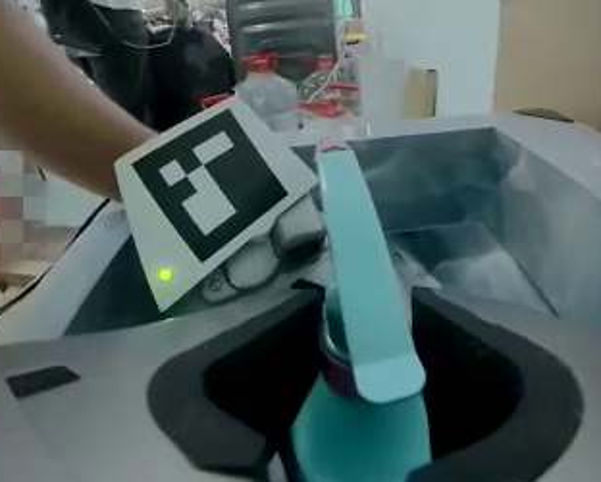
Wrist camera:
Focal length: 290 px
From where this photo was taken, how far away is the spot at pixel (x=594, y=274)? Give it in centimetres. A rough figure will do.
The camera is 16 cm from the spot at pixel (x=594, y=274).
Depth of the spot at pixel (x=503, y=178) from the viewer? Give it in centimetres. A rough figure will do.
The camera is 26 cm from the spot at pixel (x=503, y=178).
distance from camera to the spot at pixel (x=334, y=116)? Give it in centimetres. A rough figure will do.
I'd estimate 80 cm.
